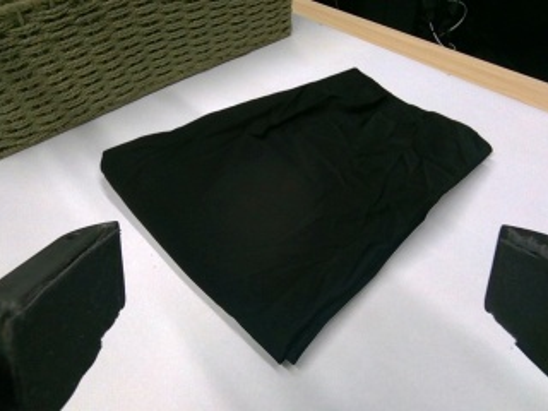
What's the length of the vector from point [232, 127] to the black cloth at [298, 187]?
=> 94 mm
how far away is the basket at [101, 59] from the camera in this shot
=> 360 mm
How far does the camera sit from the black cloth at [298, 187]?
=> 288 mm
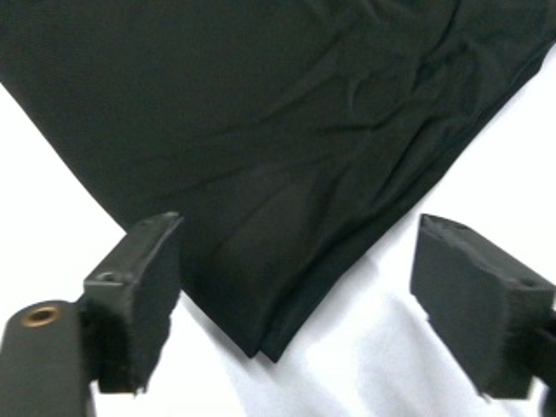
What's the length of the vector from point [480, 146] to the black cloth at [266, 141]?
=> 76 mm
how far away is the black cloth at [266, 141] from the camera in this shot
=> 136 mm
How far does the camera sit from point [247, 270]?
=> 115 mm
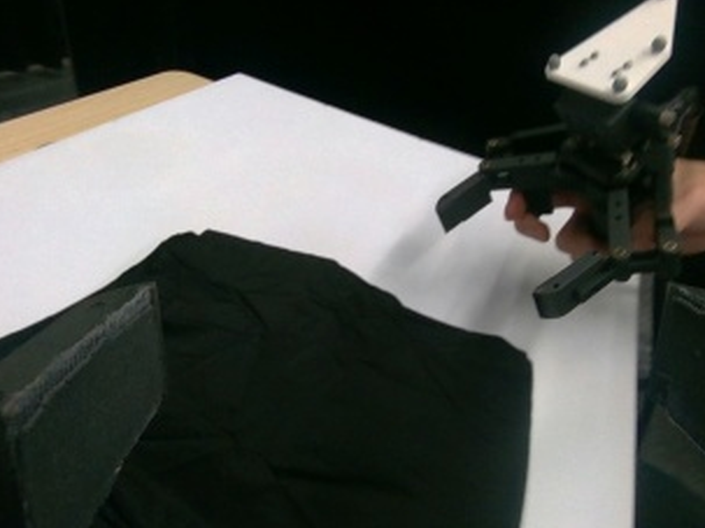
What's the length of the vector from point [501, 377] to the cloth at [336, 396]?
=> 108 mm
how far away is point [501, 377] from the camera in this shot
=> 314 mm
How far does the camera sit from the cloth at [336, 396]?
=> 279 mm
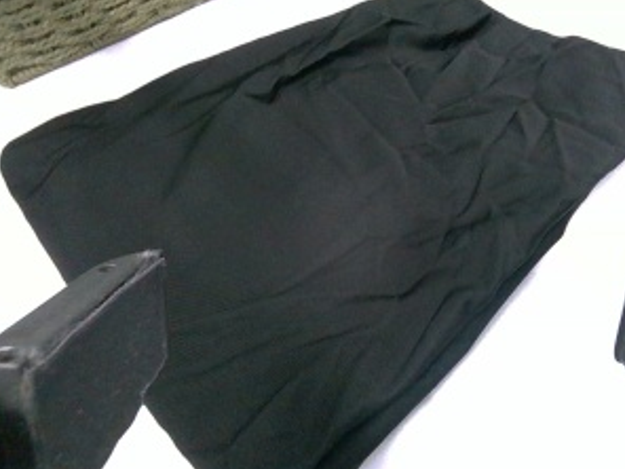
What's the length of the vector from the cloth at [353, 208] to the basket at [58, 17]?
=> 252 mm
how far away is point [431, 218] from the camera in this shot
=> 177 mm
How far does the camera sit from the basket at [58, 17]?
=> 307 mm
